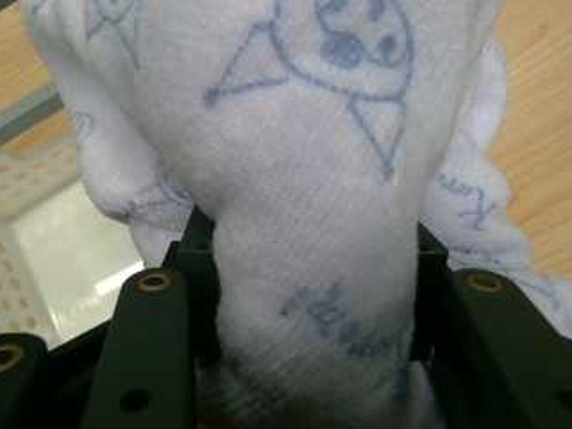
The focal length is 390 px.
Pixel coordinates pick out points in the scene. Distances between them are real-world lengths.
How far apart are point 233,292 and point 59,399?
3.4 cm

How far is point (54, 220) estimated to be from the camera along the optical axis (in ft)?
0.927

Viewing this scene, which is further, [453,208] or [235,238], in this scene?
[453,208]

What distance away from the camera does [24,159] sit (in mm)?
241

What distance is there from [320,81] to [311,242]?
2.5 centimetres

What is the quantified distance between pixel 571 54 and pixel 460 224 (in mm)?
266

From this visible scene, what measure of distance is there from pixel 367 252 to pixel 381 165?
0.55 inches

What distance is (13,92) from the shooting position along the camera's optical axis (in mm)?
301

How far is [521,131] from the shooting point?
0.282 metres

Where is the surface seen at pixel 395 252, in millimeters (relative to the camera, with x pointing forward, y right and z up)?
(66, 18, -6)

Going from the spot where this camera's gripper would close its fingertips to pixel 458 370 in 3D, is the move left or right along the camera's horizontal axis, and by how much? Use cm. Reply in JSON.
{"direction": "right", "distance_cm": 3.0}

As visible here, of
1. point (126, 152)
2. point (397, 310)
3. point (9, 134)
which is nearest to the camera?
point (397, 310)

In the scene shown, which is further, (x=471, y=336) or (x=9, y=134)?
(x=9, y=134)

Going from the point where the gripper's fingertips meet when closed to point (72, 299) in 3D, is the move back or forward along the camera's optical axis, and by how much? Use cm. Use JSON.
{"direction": "forward", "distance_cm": 15.9}

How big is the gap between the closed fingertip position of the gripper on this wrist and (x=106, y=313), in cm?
21.5

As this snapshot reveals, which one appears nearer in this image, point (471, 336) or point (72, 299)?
point (471, 336)

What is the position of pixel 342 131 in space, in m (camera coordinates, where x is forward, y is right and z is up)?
(0.060, 0.008, 0.013)

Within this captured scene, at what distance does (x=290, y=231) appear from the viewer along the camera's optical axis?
62mm

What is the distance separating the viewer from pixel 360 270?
64 mm

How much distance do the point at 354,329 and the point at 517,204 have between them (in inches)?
10.07

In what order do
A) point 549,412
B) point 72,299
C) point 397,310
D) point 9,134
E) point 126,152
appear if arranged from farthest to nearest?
point 72,299
point 9,134
point 126,152
point 397,310
point 549,412

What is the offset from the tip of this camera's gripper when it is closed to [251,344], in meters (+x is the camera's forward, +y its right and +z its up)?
(-0.047, -0.007, -0.015)

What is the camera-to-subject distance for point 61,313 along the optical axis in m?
0.272

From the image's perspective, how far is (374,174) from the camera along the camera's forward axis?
0.203ft

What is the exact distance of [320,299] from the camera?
64mm

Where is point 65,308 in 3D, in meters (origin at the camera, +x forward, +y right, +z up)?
(0.272, -0.163, -0.069)
